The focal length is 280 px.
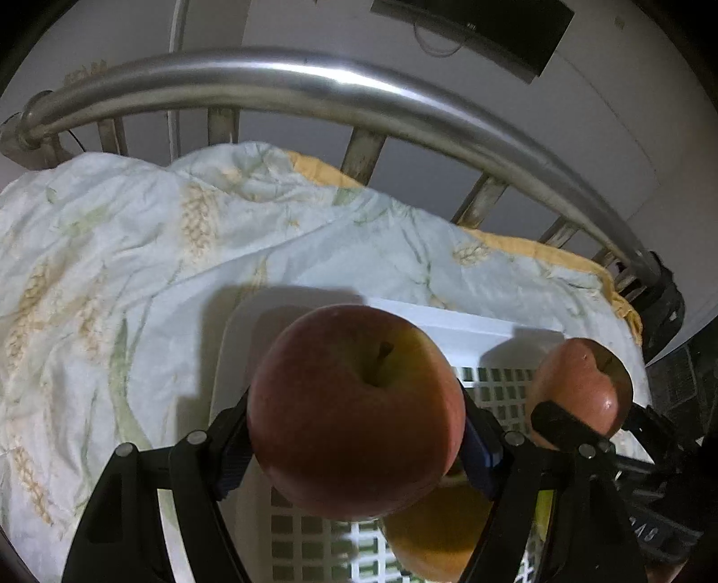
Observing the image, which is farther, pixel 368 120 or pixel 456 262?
pixel 456 262

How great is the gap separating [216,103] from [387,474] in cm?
26.7

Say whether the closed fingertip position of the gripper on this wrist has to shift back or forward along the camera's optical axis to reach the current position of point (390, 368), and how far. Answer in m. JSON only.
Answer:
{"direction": "back", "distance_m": 0.050}

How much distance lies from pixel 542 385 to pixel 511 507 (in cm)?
10.0

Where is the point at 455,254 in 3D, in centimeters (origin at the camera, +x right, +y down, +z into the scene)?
(9.0, -4.9, 23.3)

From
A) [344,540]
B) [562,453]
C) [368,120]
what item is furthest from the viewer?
[368,120]

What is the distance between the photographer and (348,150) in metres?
0.23

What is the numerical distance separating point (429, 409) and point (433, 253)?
0.552 feet

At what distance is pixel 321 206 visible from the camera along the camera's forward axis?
0.688 feet

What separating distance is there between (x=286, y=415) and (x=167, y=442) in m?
0.10

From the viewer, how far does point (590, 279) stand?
0.31m

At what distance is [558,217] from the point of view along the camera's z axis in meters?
0.28

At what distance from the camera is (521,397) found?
0.19 meters

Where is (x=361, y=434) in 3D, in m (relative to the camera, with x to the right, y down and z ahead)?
(0.002, 0.031, 0.064)

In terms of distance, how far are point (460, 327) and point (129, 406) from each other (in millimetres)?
218

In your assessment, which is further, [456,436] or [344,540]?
[344,540]

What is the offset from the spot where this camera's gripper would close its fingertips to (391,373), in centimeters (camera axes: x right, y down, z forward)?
(1.1, -1.6, -5.1)

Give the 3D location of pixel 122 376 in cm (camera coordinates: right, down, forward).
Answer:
(-14.0, 4.1, 11.9)

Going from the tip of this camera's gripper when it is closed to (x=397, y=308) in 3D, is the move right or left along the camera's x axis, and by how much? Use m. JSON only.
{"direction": "right", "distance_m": 0.027}

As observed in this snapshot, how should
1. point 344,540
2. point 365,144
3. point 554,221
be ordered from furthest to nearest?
point 554,221 → point 365,144 → point 344,540

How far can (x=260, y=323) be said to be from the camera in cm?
13.7

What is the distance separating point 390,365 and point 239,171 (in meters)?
0.20

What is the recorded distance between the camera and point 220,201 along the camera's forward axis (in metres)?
0.17

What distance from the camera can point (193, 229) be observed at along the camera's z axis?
0.536 ft

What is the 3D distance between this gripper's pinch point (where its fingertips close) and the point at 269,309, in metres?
0.06

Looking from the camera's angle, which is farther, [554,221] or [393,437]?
[554,221]

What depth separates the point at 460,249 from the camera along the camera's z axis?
0.786 ft
